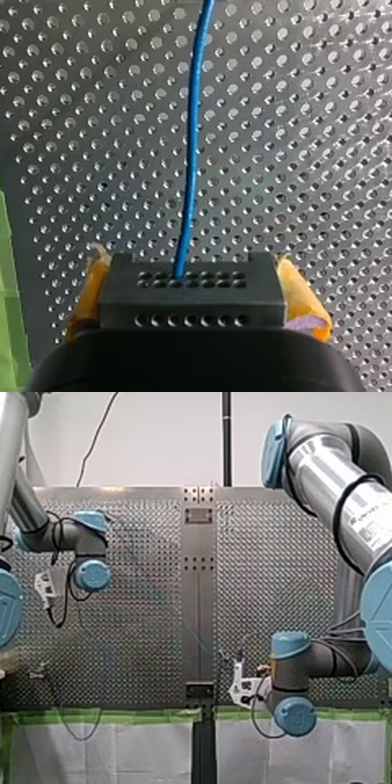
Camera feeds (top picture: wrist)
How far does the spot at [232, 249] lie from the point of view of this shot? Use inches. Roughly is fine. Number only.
18
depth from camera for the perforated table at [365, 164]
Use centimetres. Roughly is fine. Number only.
43
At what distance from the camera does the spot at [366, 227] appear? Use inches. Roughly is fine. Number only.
18
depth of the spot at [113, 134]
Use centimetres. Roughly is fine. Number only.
42
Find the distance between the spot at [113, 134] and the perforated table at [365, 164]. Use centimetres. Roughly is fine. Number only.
22
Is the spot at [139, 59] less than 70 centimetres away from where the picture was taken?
yes
